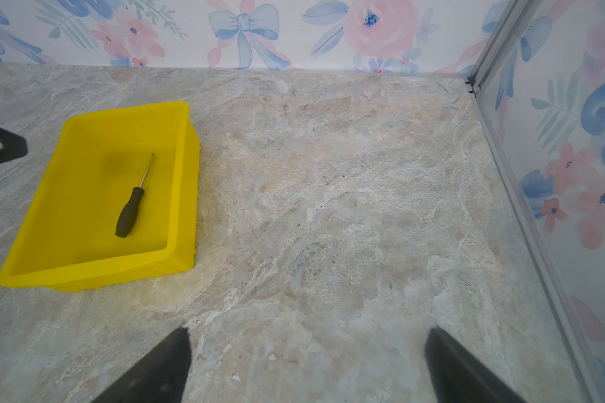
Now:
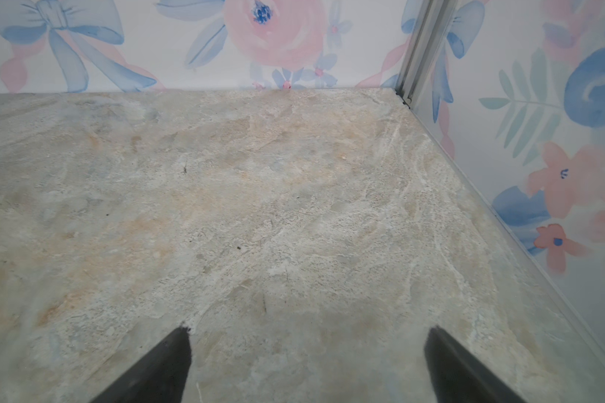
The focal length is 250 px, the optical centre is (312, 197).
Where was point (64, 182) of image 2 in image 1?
[255, 128]
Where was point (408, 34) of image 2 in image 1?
[487, 34]
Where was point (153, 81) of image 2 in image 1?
[288, 63]
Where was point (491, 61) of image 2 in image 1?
[545, 70]
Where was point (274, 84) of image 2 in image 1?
[369, 69]
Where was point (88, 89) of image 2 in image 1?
[250, 67]
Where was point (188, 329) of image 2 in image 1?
[320, 206]
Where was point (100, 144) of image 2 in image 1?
[267, 107]
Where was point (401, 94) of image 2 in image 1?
[472, 83]
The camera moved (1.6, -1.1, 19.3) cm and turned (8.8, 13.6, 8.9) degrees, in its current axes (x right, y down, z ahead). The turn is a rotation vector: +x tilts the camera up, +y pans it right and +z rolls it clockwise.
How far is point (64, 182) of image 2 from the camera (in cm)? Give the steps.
In image 1: (255, 128)
Lens distortion: small
Without the rotation = (255, 128) rotated by (-8.8, -13.6, -8.9) degrees = (183, 179)
Parallax in x = 183 - 64 = 119 px
Pixels from centre = 183 - 312 = -129 px
Depth = (focal length * move right - pixels from centre * move ahead) / parallax = (250 * 1.6 - (-129) * 19.3) / 119 = (400 - (-2489.7)) / 119 = 2889.7 / 119 = 24.3 cm
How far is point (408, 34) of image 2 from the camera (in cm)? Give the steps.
In image 1: (487, 34)
Lens distortion: small, but non-square pixels can throw off triangulation
Estimated depth ≈ 41.1 cm
